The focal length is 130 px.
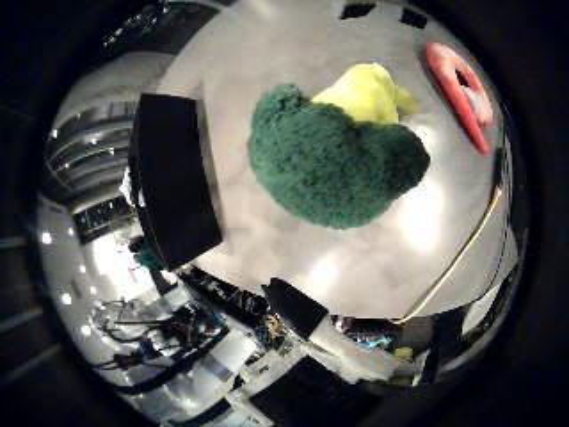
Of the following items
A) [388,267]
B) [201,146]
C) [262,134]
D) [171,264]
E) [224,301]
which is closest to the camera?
[262,134]

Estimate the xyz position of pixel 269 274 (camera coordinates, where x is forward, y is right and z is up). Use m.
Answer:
(0.258, -0.027, -0.132)

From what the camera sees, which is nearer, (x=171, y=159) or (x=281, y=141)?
(x=281, y=141)

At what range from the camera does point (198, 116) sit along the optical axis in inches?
9.42

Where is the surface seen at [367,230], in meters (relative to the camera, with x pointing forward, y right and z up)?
(0.148, 0.105, -0.025)

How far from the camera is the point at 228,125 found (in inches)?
8.10

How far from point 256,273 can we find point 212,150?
27.8 cm

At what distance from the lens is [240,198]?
0.236 meters

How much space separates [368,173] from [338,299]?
223 mm

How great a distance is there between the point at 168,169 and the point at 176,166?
0.067 feet

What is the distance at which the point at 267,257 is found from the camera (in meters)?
0.245

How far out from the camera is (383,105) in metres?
0.075

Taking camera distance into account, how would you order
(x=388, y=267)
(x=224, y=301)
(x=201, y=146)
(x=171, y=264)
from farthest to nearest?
(x=224, y=301)
(x=201, y=146)
(x=171, y=264)
(x=388, y=267)

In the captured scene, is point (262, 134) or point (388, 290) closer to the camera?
point (262, 134)

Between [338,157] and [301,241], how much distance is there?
0.153m

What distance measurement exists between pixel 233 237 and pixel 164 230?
14.1cm

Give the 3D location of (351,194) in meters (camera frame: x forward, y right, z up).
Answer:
(0.072, 0.039, 0.009)

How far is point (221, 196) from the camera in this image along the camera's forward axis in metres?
0.263

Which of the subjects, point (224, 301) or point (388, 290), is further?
point (224, 301)

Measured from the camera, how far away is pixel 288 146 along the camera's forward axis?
0.074 metres

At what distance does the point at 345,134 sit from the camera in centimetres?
6.3

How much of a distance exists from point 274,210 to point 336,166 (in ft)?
0.486

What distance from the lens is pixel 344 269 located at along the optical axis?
176 millimetres
